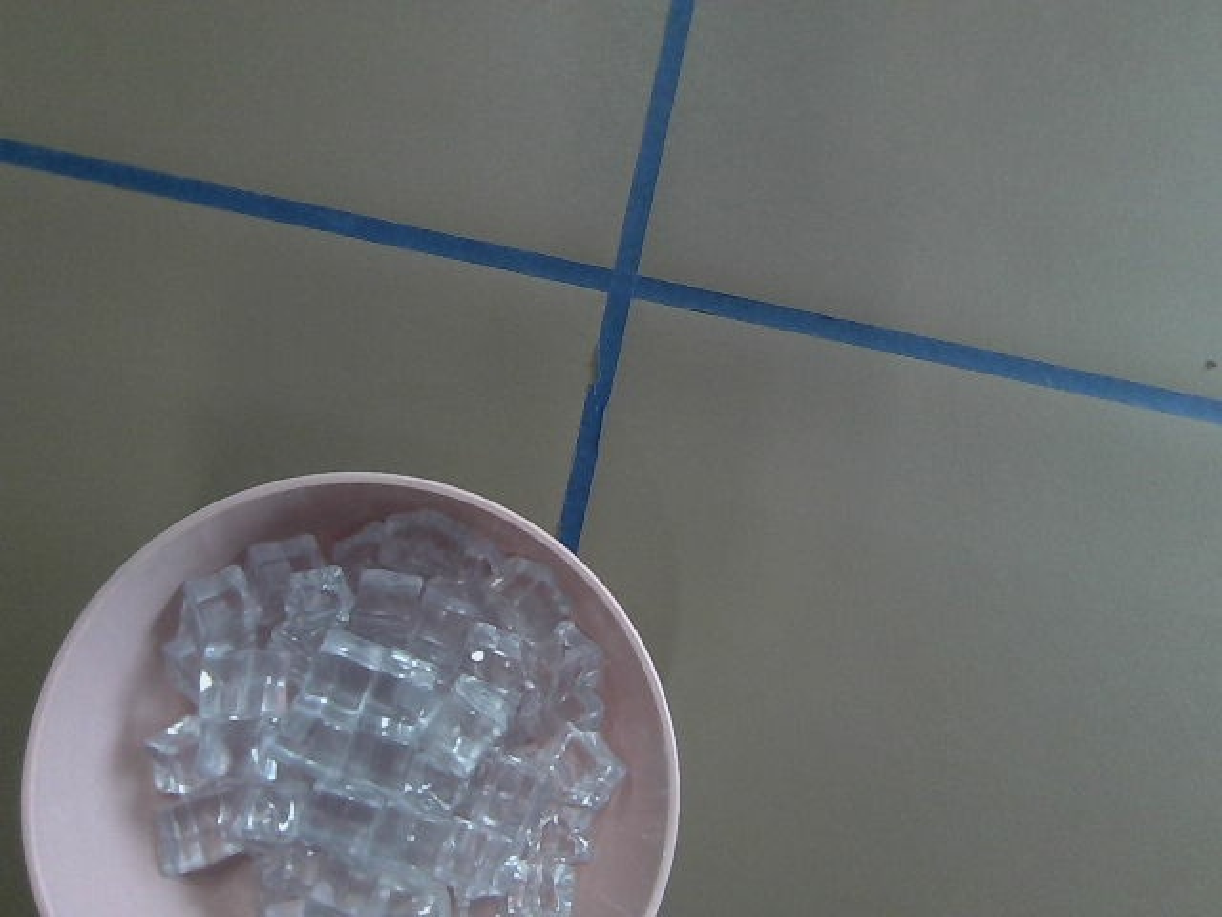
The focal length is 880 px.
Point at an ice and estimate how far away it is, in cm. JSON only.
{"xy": [193, 826], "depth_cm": 31.3}
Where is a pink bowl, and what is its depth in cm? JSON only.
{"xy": [86, 788], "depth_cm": 29.1}
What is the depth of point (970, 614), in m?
0.384
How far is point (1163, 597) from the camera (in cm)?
38.9
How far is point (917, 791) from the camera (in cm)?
38.1
